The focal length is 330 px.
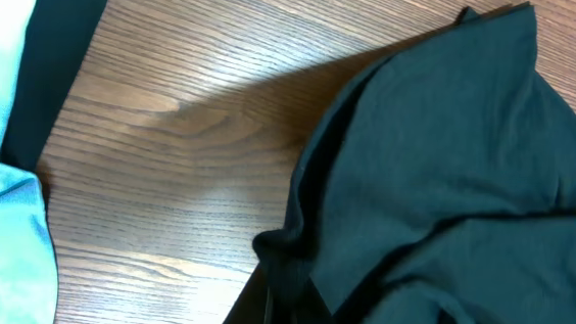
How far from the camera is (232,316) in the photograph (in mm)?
62

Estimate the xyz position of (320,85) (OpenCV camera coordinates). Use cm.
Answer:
(2.6, -6.3, 27.3)

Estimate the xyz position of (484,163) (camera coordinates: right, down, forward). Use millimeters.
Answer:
(175, 1, 297)

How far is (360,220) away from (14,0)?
0.898 ft

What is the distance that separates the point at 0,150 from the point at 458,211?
0.35m

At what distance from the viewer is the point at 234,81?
0.832 feet

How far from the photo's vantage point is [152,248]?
259 millimetres

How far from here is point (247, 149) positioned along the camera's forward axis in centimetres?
26.6

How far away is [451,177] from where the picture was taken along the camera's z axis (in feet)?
0.95

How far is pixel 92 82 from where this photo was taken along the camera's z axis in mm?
228

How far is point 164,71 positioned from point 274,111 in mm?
87

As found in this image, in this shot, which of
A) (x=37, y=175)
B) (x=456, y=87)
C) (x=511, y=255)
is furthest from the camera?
(x=511, y=255)

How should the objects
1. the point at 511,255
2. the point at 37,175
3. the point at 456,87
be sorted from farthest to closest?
the point at 511,255, the point at 456,87, the point at 37,175

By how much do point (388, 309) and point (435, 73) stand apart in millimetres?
201

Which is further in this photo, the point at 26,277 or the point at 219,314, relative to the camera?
the point at 219,314

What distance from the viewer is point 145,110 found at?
240mm

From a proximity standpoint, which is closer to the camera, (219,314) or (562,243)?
(219,314)

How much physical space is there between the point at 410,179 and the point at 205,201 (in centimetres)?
16.9

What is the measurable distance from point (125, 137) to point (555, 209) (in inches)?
15.57

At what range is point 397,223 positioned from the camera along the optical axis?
11.08 inches

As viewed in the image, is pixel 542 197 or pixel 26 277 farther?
pixel 542 197

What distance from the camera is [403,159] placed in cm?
27.6

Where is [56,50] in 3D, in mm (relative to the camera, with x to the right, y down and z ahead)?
(-148, -71, 206)
